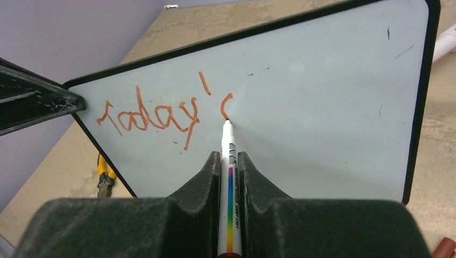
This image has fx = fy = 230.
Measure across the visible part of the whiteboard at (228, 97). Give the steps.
Physical size ≈ 27.8 cm
Endpoints: (78, 94), (423, 101)
Size in pixels = √((423 - 78)² + (101 - 94)²) = 345 px
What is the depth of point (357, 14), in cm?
14.2
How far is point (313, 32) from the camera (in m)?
0.151
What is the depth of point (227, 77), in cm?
17.9
